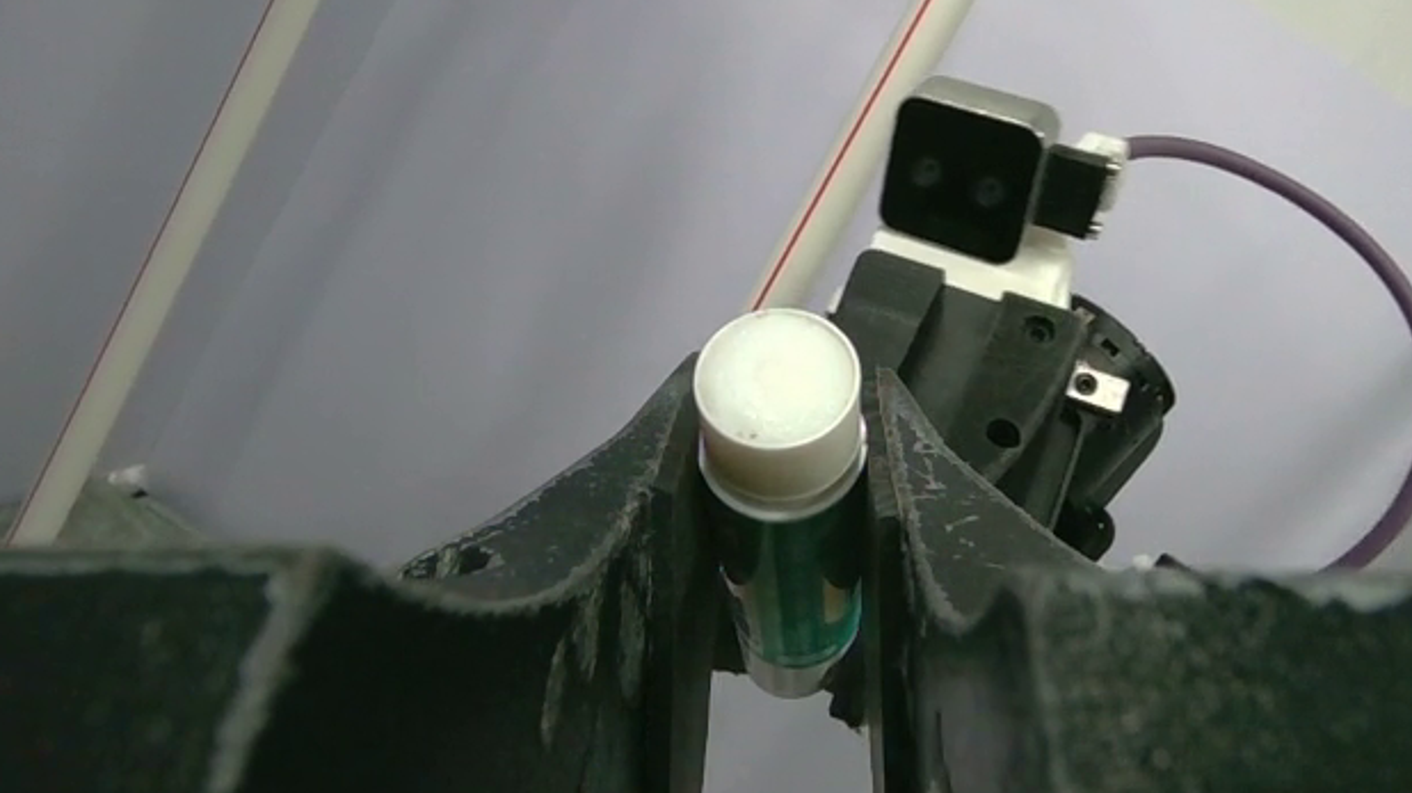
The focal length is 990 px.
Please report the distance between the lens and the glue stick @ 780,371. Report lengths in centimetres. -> About 10.7 cm.
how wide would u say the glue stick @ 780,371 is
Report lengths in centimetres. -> About 1.5 cm.
